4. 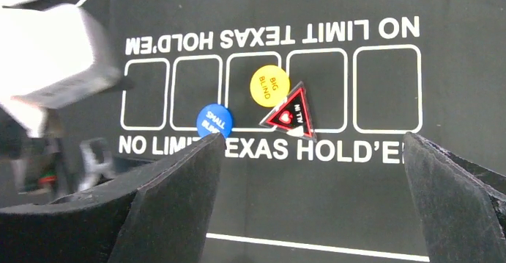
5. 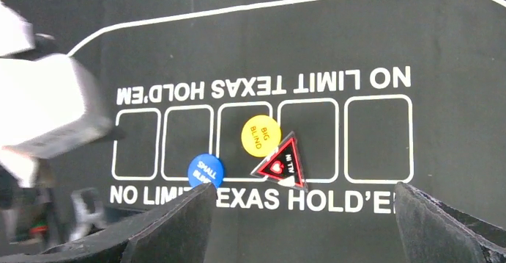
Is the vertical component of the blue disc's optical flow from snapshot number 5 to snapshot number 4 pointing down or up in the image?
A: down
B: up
B
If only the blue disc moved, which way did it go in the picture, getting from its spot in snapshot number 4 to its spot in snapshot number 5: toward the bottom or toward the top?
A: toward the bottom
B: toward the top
A
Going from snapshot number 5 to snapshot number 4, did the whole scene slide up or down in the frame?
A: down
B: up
B
